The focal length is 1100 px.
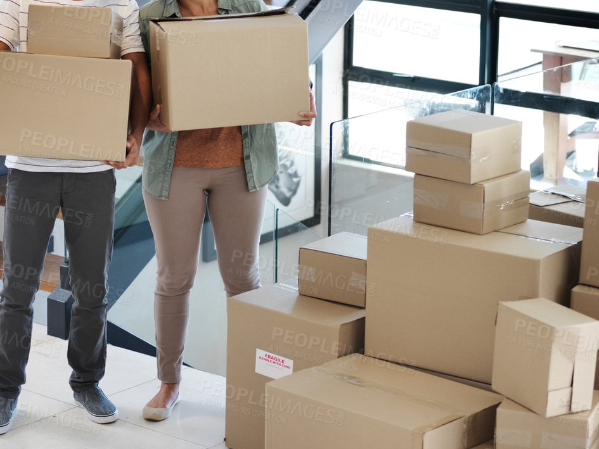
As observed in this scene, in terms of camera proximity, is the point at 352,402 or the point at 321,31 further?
the point at 321,31

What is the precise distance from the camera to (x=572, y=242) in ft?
8.56

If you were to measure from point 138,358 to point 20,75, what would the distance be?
123 centimetres

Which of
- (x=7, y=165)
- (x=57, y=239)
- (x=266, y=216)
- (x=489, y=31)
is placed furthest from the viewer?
(x=489, y=31)

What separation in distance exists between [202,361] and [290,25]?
1.74 metres

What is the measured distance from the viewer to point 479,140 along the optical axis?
2.58m

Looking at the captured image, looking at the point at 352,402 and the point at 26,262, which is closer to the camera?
the point at 352,402

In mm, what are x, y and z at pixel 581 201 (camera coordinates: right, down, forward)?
(782, -63, 3053)

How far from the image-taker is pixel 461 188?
2630 millimetres

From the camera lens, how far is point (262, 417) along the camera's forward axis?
2952mm

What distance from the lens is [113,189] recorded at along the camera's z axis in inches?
119

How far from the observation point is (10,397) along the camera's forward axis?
3.14 m

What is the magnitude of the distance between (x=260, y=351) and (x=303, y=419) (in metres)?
0.40

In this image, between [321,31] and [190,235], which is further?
[321,31]

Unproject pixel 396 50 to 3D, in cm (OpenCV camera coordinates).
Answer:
(62, -112, 706)

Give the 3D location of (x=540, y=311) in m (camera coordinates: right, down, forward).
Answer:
(0.51, 0.19, 2.34)

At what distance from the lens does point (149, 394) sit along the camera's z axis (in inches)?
133

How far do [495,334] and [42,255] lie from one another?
4.11ft

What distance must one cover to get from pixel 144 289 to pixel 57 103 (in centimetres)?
140

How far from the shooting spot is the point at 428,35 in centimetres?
672

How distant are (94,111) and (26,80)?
7.3 inches

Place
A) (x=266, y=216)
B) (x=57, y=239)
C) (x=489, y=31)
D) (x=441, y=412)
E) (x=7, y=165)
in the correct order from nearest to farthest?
(x=441, y=412) < (x=7, y=165) < (x=266, y=216) < (x=57, y=239) < (x=489, y=31)

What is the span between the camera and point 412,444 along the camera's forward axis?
7.77 ft
